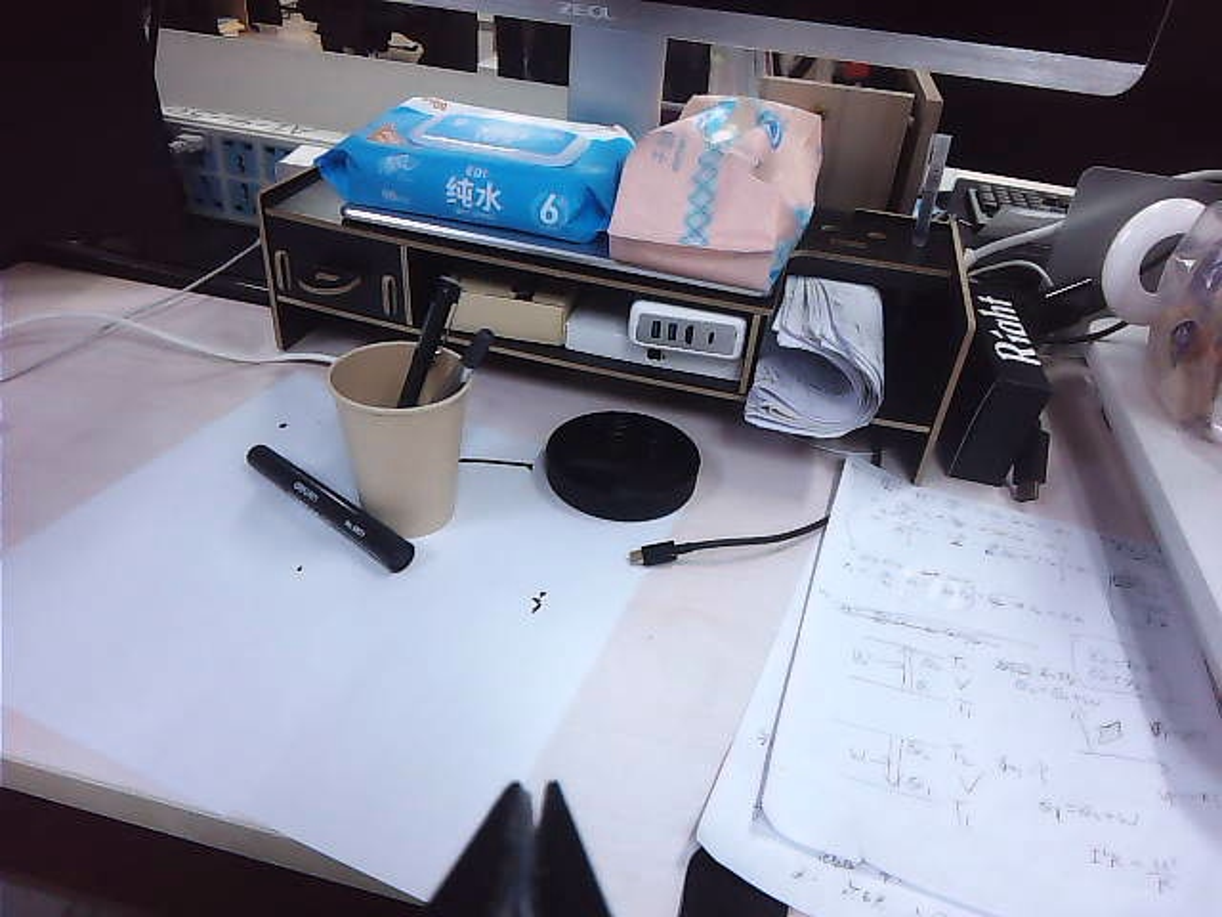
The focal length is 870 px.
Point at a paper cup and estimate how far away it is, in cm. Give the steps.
Position in the image: (401, 447)
Edge pixels: (387, 342), (438, 528)
Apparent size = √((438 − 387)² + (528 − 342)²) = 193 px
True size ≈ 11.0 cm
Depth = focal length × true size ÷ apparent size = 870 × 11.0 ÷ 193 = 49.6 cm
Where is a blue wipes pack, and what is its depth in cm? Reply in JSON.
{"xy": [451, 161], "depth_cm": 56.3}
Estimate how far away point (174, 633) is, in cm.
42.5
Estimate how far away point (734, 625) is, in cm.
46.3
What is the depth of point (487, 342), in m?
0.456
